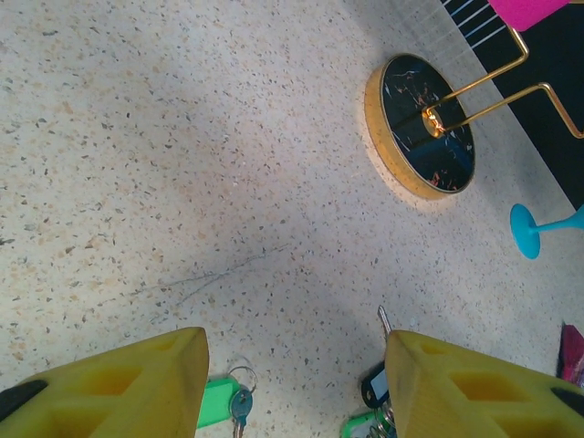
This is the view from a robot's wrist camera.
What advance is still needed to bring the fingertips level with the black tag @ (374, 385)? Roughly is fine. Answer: Close to 4 inches.
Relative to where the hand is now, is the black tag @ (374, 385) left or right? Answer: The answer is right.
